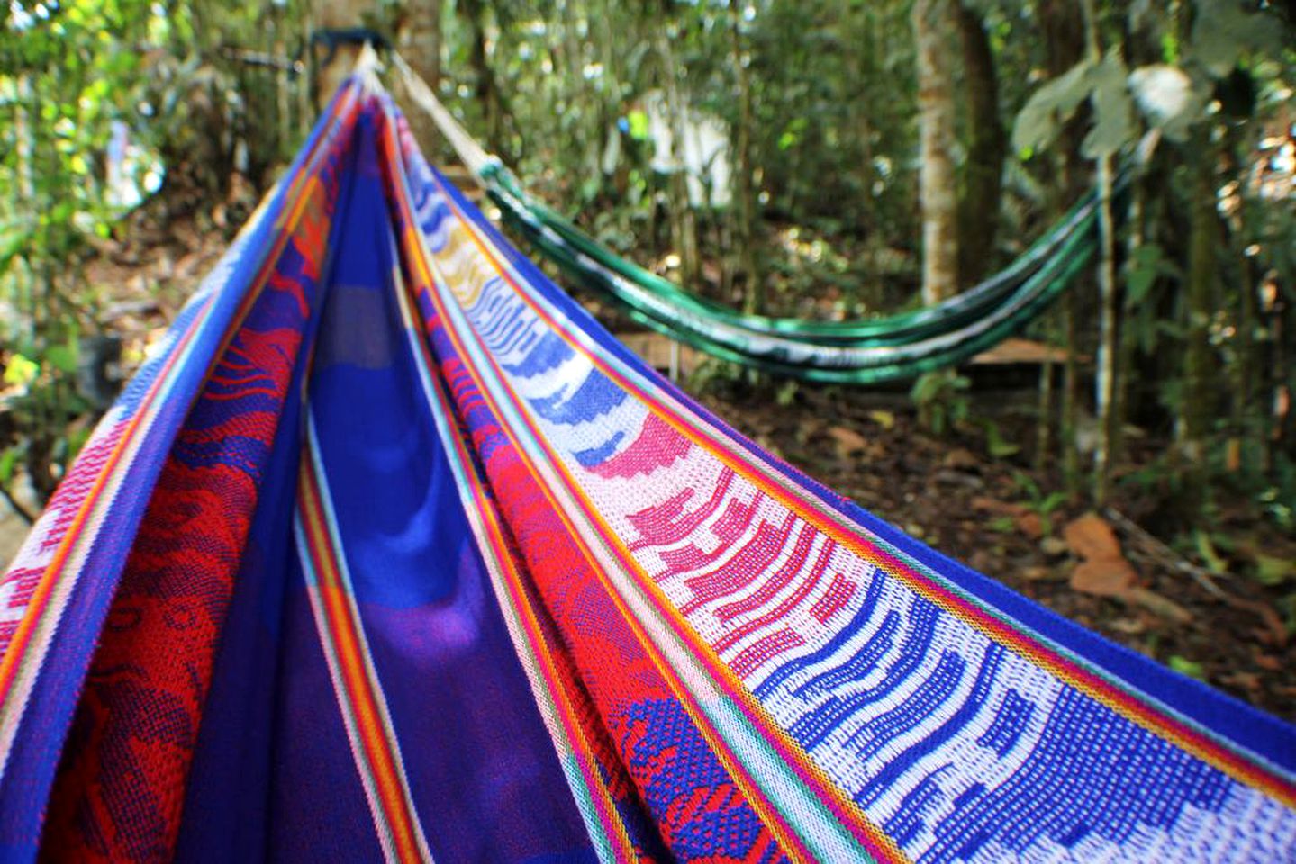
Guess how far the green leaf near [1051, 109] is from the lens. No need to be exact.

167 cm

What's the as-the-crow-flies distance from pixel [589, 545] to the green leaf near [1051, 109]? No need to be exact.

115 cm

How far away from the viewer does the white cord near [443, 120] sit? No need to be exact.

225 cm

